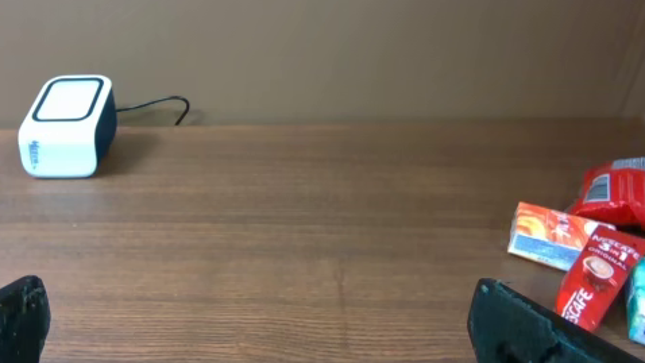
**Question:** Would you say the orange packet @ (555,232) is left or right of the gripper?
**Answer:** right

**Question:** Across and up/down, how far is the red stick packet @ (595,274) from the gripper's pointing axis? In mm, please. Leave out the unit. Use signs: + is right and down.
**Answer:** (244, 150)

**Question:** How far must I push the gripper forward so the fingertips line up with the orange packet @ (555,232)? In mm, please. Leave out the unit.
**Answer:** 225

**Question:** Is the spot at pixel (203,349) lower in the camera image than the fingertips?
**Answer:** yes

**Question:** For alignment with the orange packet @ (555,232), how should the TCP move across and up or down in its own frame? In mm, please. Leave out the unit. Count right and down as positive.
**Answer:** (244, 150)

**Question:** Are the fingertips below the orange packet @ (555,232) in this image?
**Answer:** yes

